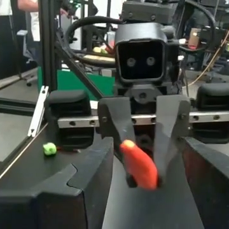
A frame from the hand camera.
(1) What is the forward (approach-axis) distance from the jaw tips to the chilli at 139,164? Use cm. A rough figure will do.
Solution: 1 cm
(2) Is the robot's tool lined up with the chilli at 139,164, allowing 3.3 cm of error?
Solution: Yes
